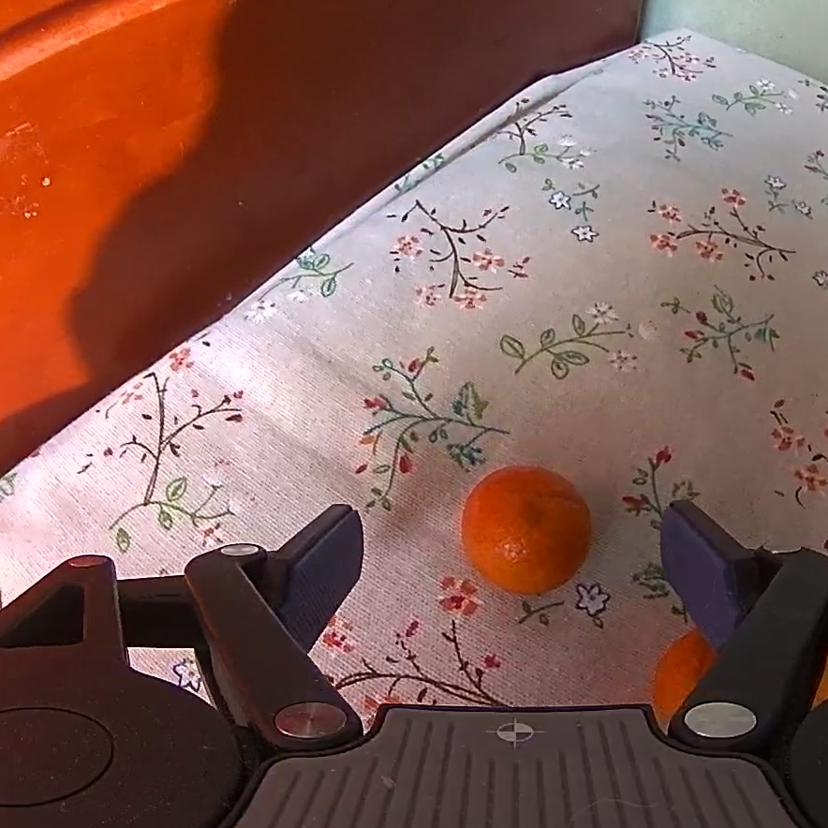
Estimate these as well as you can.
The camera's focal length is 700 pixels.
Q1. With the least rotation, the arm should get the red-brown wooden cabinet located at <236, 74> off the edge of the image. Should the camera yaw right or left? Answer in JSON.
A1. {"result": "right"}

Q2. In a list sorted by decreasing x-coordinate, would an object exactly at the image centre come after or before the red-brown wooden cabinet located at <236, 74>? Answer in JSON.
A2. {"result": "before"}

